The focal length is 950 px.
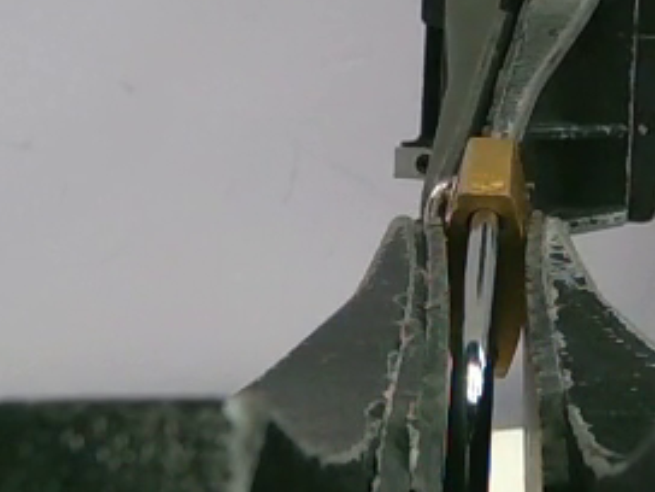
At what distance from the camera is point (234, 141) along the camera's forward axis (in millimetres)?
755

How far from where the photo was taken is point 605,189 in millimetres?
237

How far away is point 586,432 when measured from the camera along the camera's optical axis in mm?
66

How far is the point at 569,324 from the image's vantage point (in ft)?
0.313

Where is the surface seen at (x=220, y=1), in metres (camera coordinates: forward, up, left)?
(0.691, 0.177, 0.077)

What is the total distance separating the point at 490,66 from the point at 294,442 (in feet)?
0.570

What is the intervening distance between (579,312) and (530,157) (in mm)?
130

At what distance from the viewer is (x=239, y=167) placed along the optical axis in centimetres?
76.9

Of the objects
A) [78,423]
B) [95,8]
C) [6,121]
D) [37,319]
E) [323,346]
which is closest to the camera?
[78,423]

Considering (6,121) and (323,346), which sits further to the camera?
(6,121)

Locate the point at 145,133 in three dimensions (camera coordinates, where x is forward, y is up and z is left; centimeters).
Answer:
(75.5, 8.8, 13.7)

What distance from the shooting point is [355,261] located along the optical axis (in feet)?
2.674

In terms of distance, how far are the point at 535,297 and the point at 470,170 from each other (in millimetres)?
37

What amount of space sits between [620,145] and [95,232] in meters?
0.628

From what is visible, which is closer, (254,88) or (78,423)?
(78,423)

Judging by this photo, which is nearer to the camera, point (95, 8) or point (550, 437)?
point (550, 437)

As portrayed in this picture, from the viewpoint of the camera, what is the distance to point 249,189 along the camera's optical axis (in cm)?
77.8

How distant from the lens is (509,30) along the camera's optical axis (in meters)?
0.216

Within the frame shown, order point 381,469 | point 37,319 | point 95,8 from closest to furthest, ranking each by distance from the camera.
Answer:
point 381,469 < point 95,8 < point 37,319

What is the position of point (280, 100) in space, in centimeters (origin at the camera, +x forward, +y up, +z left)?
(73.3, 11.2, 3.5)

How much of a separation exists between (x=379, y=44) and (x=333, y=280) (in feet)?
0.721

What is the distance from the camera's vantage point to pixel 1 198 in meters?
0.791

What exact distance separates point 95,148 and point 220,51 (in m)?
0.129
